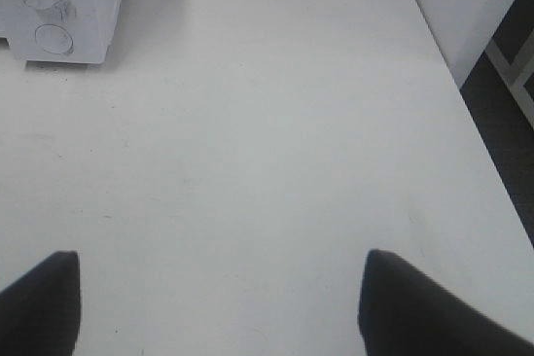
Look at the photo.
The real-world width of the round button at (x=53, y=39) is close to 4 cm.
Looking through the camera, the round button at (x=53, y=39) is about 48 cm away.
